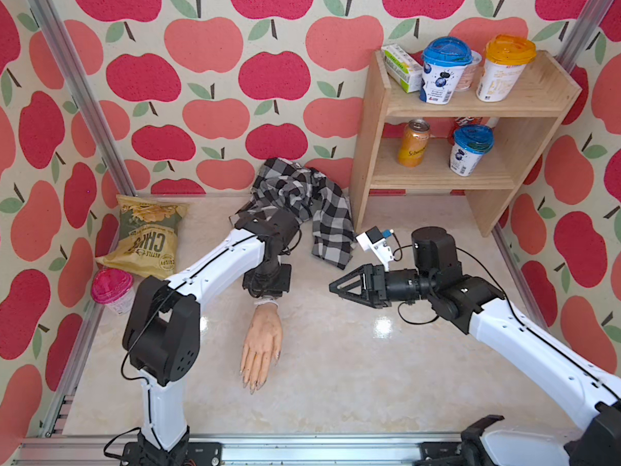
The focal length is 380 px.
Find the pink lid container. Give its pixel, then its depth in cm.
(108, 284), 90.7 cm
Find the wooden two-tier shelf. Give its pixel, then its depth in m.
(401, 141), 0.966 m
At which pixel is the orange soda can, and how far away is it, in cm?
(415, 139), 93.1 cm
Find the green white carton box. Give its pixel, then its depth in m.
(403, 69), 0.834 m
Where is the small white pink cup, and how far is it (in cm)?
(465, 84), 84.0 cm
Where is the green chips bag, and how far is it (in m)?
(147, 243), 1.016 m
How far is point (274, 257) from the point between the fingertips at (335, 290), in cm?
13.7
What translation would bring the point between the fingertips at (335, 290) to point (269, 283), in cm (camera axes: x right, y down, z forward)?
-12.9, -0.7, 6.0
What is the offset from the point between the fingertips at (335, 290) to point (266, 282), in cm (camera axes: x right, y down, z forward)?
-13.6, -0.8, 5.4
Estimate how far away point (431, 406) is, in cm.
82.9
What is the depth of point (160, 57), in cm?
92.8
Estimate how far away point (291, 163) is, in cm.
116.4
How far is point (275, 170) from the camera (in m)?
1.17
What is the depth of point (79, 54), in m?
0.91
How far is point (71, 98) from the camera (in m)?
0.96
